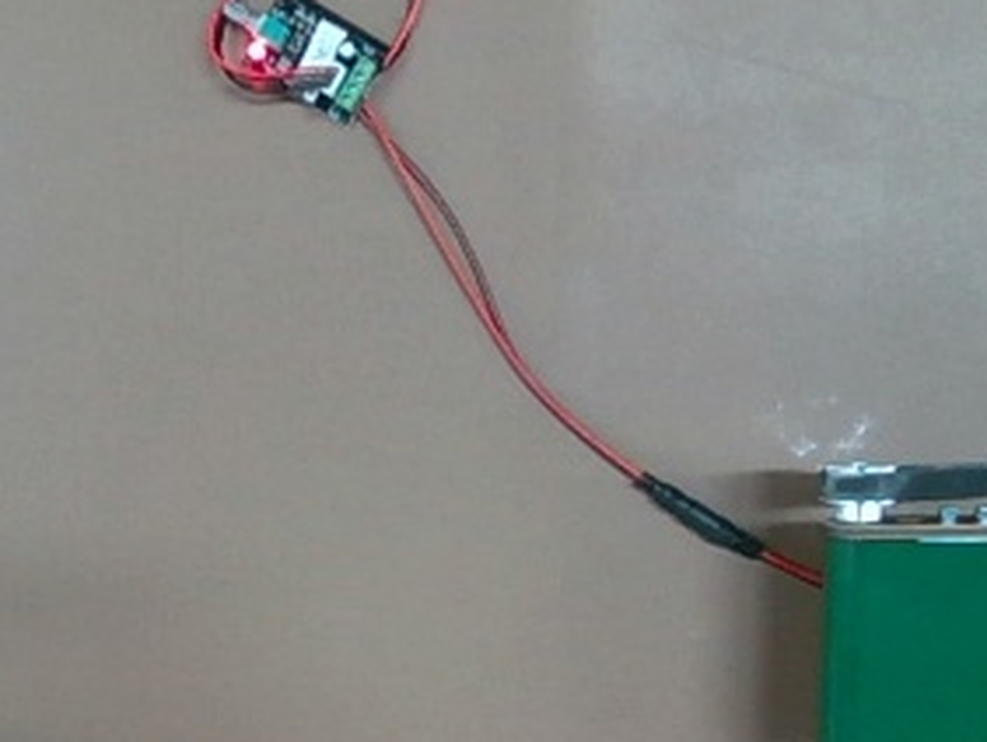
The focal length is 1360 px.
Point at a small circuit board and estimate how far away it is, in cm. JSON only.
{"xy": [320, 50], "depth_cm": 53.4}
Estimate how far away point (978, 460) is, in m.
0.561
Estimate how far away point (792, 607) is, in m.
0.575
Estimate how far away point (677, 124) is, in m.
0.542
